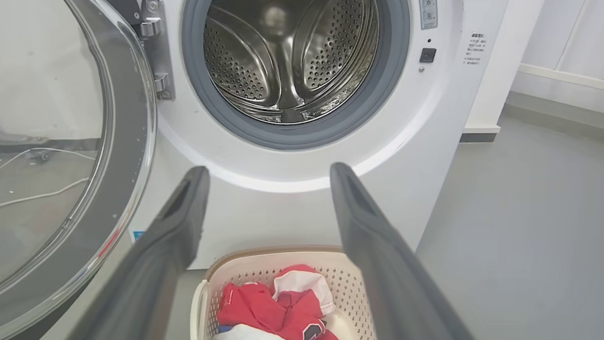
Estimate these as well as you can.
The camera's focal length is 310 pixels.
Give me the depth of the door near (130, 142).
Answer: It's 31.9 cm away.
Give me the depth of the surface at (522, 244).
Answer: It's 84.6 cm away.
Give me the depth of the surface at (547, 265).
Answer: It's 79.1 cm away.
Give me the depth of the surface at (574, 120).
Answer: It's 154.2 cm away.
